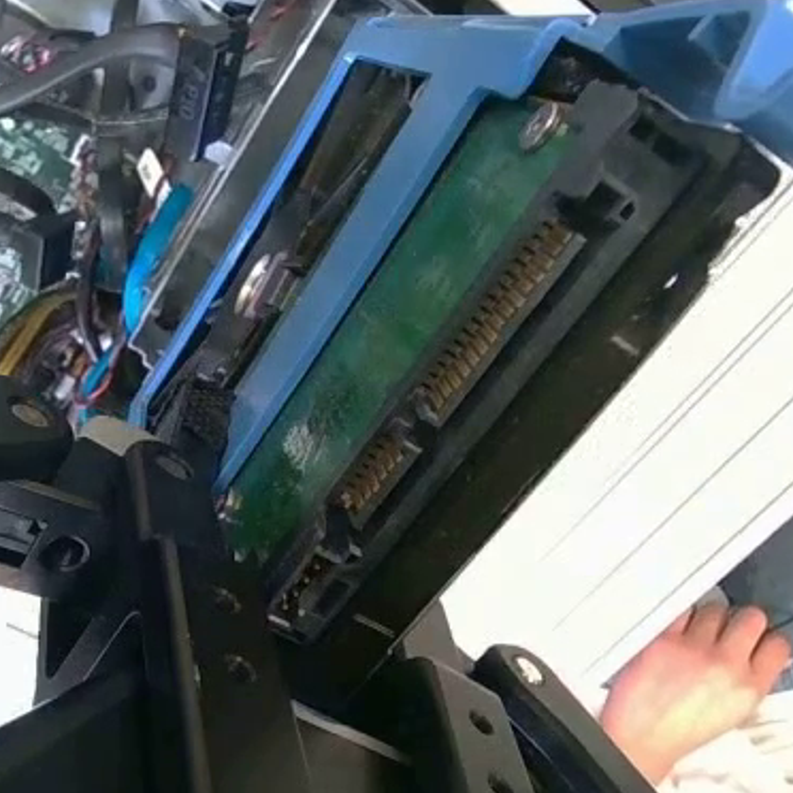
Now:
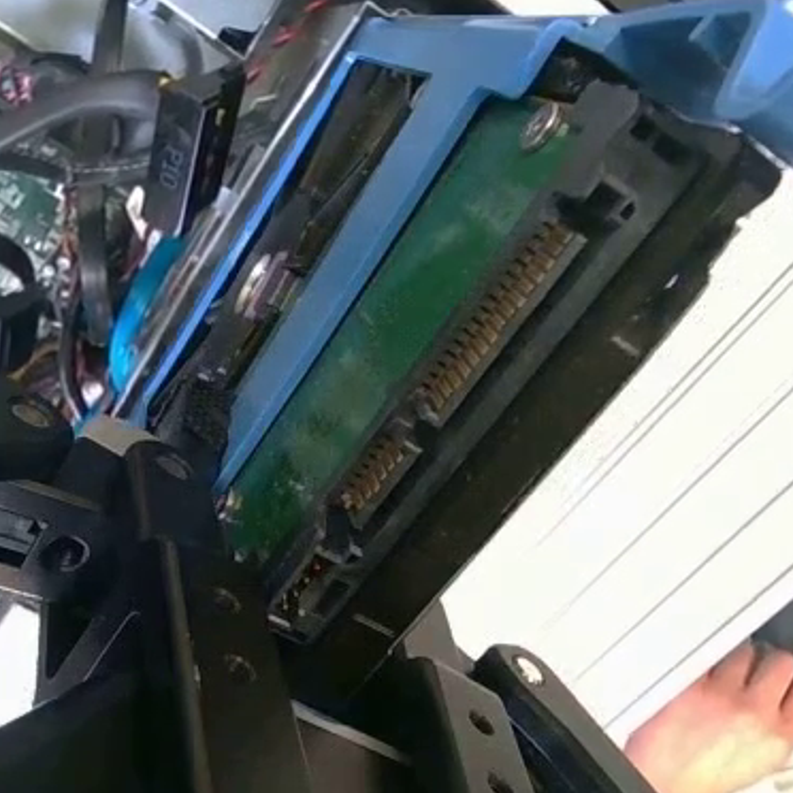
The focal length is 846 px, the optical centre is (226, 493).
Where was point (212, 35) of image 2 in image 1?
[216, 8]
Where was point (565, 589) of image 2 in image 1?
[544, 537]
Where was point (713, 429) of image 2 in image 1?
[678, 384]
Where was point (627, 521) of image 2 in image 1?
[601, 472]
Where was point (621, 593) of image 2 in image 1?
[596, 542]
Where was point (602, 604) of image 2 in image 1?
[578, 552]
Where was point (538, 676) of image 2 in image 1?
on the gripper
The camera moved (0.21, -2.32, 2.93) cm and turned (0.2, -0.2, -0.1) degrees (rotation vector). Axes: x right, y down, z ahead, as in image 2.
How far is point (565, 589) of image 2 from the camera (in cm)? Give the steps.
Match in image 1: (544, 537)
Lens distortion: small
With the camera's turn undone = (544, 537) rotated by (-0.2, 0.2, 0.1) degrees = (547, 541)
Disparity in y = 541 - 589 = -48 px
Pixels from centre = 541 - 493 = 48 px
Depth = (focal length * move down - pixels from centre * move ahead) / disparity = (846 * (-2.32) - 48 * 2.93) / (-48) = (-1962.72 - 140.64) / (-48) = -2103.36 / (-48) = 43.8 cm
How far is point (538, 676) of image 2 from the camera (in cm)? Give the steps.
Match in image 1: it moves with the camera, so can't triangulate
Depth ≈ 11.6 cm
